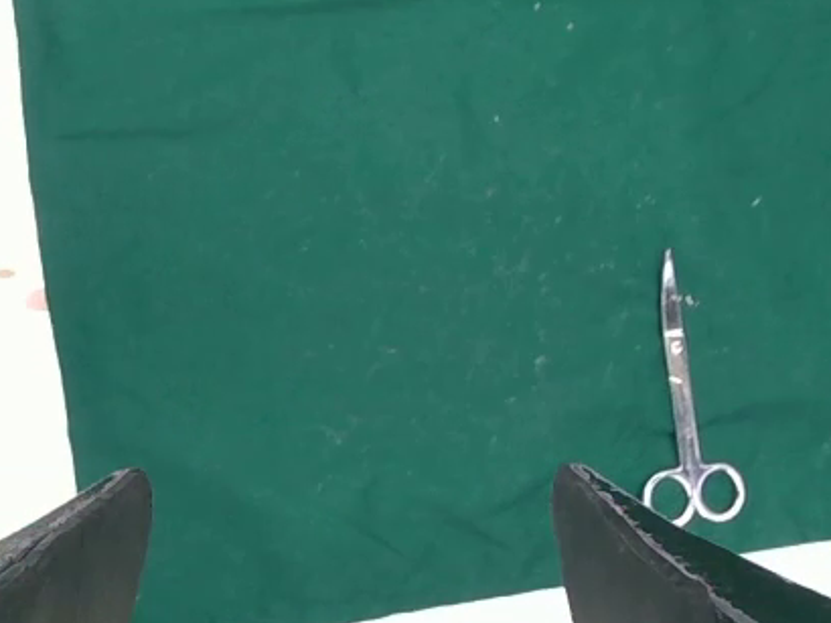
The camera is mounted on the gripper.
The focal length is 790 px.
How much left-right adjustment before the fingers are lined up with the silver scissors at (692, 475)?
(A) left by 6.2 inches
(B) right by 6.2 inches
B
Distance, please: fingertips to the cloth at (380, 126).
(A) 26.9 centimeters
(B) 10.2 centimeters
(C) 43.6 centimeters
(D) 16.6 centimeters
A
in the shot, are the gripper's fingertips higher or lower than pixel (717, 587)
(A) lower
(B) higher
B
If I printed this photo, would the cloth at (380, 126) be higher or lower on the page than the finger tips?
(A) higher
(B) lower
A
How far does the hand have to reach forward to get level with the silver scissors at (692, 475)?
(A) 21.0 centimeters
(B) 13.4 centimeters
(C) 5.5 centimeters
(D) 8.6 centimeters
B
